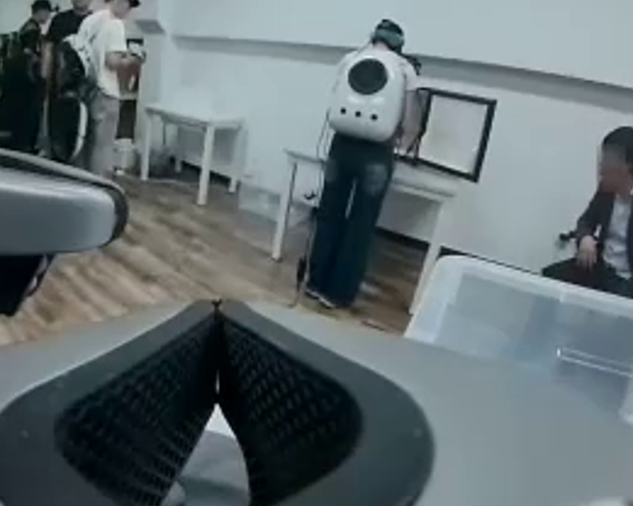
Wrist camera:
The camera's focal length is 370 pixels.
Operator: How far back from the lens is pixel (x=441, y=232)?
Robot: approximately 202 centimeters
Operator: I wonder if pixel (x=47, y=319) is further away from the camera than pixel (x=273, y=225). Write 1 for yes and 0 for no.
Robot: 0
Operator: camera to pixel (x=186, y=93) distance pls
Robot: approximately 288 centimeters
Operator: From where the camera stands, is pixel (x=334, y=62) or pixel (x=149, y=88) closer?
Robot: pixel (x=334, y=62)
